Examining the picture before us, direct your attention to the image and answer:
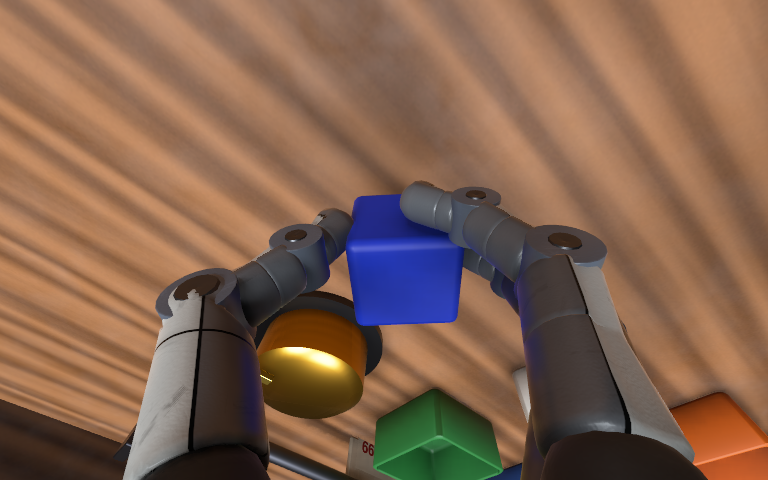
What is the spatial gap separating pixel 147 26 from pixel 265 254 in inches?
6.62

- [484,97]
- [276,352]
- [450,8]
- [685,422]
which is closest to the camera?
[450,8]

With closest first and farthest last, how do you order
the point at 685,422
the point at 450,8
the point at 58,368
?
the point at 450,8
the point at 685,422
the point at 58,368

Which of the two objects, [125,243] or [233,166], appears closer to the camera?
[233,166]

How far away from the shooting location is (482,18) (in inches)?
6.20

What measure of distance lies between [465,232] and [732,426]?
1.291 feet

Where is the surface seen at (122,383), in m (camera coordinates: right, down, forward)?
(-0.301, 0.165, 0.350)

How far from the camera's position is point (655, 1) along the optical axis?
0.151m

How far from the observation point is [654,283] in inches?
9.47

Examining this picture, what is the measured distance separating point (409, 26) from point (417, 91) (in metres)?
0.032

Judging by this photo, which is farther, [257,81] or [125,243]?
[125,243]

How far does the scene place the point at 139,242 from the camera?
0.799 feet

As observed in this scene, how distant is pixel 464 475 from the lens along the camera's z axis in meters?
0.340

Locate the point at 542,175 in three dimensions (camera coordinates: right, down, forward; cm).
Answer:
(10.4, -4.2, 19.9)

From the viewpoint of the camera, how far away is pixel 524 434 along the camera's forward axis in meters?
0.366

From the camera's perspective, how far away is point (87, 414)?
39.2 cm

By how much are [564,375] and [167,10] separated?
23.3 cm

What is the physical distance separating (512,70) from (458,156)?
0.054 m

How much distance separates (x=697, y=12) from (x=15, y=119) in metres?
0.398

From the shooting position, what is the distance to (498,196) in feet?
0.325

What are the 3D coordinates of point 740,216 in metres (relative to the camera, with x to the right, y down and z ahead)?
(0.243, -0.016, 0.208)

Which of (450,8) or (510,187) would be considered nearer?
(450,8)

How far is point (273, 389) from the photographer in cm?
24.8
